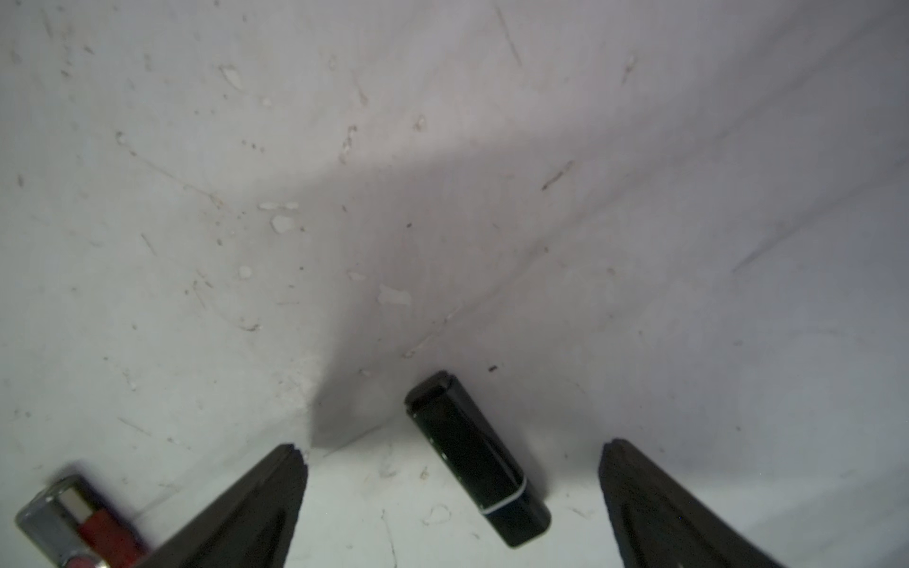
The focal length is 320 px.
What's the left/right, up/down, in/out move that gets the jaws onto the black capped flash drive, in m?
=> right 0.008; up 0.003; back 0.002
